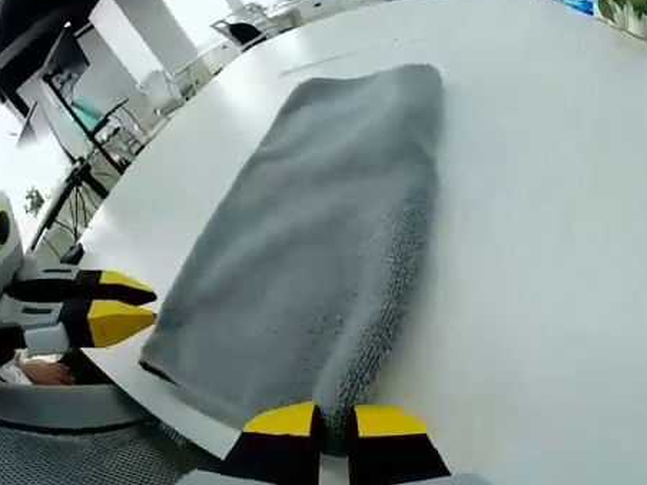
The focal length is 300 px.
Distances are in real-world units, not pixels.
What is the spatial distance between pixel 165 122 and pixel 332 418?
342.0cm

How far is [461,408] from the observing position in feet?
0.37

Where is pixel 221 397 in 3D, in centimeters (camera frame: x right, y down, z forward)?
(-6.2, 9.1, 15.6)

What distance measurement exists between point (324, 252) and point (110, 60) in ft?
17.75

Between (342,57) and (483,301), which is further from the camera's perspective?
(342,57)

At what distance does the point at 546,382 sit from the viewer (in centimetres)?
10.1

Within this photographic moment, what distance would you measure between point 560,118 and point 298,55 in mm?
595

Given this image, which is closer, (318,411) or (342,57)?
(318,411)

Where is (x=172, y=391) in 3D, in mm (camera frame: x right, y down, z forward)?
(-115, 109, 186)

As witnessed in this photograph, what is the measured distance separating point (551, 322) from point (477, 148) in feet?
0.48

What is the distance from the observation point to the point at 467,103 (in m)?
0.25

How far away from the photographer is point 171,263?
11.23 inches

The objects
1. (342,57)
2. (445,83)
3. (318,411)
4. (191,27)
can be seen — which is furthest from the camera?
(191,27)

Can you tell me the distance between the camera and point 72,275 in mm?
185

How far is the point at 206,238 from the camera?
24.4cm

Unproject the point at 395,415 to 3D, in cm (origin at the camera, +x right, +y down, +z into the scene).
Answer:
(2.5, 6.0, 9.1)

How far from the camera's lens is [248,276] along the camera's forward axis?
0.643ft

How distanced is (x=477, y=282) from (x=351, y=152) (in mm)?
131

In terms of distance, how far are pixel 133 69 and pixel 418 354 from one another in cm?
535.9

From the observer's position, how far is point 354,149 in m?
0.22

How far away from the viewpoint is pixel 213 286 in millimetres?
205

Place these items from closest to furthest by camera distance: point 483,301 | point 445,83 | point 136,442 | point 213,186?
point 483,301 → point 136,442 → point 445,83 → point 213,186
